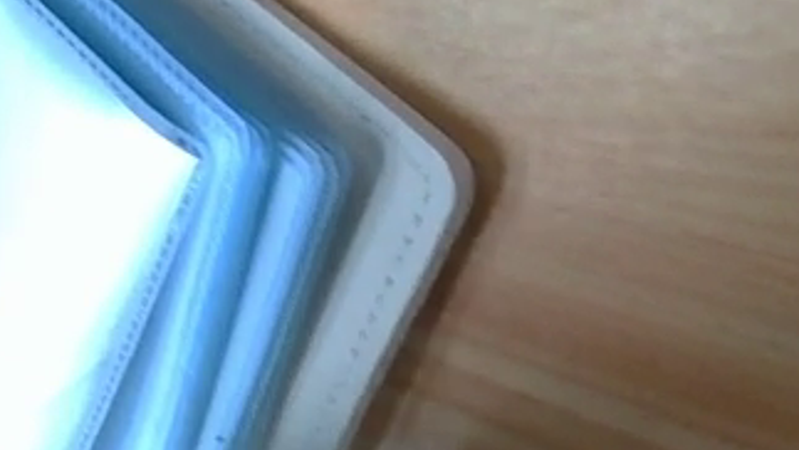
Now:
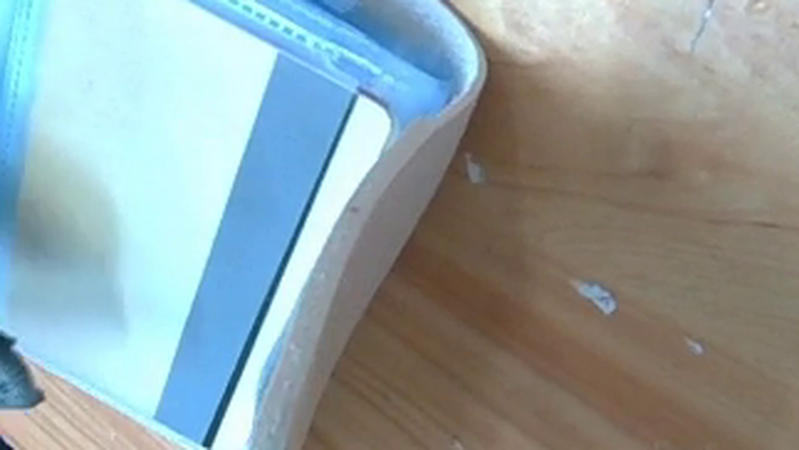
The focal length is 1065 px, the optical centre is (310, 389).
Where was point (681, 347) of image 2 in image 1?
hidden
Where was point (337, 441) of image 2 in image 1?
hidden
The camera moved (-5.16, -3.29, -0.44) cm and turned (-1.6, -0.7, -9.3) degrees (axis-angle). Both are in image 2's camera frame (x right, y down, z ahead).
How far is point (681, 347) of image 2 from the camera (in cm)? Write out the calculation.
Same point in image 1: hidden, so can't triangulate
Depth by eye: about 14.0 cm
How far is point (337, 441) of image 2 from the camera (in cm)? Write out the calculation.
Same point in image 1: hidden, so can't triangulate
Depth by eye: about 20.1 cm
